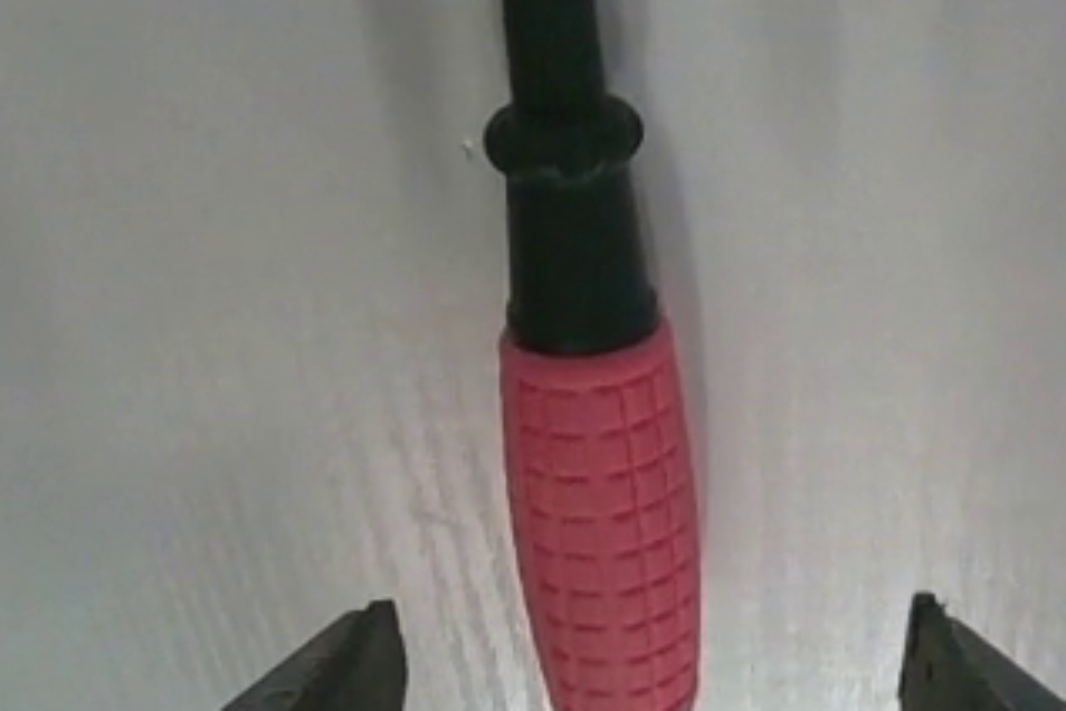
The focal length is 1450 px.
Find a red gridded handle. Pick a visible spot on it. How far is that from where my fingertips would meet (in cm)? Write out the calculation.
Where the fingertips would meet: at (650, 638), depth ~ 14.9 cm
Red gridded handle: at (598, 437), depth ~ 15.8 cm
Forward = object depth - fingertip depth = 15.8 - 14.9 = 0.9 cm
Right of the fingertips ~ -0.6 cm
Down from the fingertips ~ -2.1 cm
Total distance = sqrt(forward**2 + right**2 + down**2) = sqrt(0.9**2 + (-0.6)**2 + (-2.1)**2) = 2.4 cm
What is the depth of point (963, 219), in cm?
16.3
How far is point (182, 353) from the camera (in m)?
0.173
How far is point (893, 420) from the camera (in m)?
0.179
